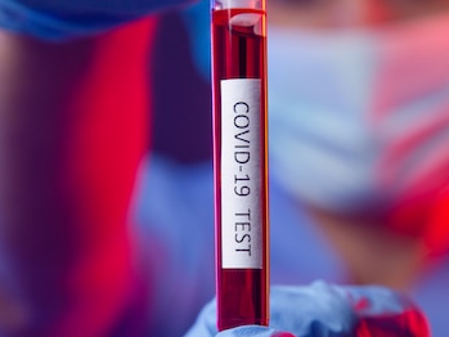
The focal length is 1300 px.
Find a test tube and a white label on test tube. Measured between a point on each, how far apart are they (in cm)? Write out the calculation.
Test tube: pixel (238, 127), depth: about 28.9 cm
White label on test tube: pixel (241, 174), depth: about 28.9 cm
Gap across the image: about 1.0 cm
Depth gap = 28.9 - 28.9 = 0.0 cm
Straight-line distance = sqrt(gap across the image^2 + depth gap^2) = sqrt(1.0^2 + 0.0^2) = 1.0 cm
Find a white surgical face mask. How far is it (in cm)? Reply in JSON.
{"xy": [387, 106], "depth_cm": 50.7}
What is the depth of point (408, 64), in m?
0.510
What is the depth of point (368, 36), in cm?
50.4
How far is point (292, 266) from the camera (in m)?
0.526
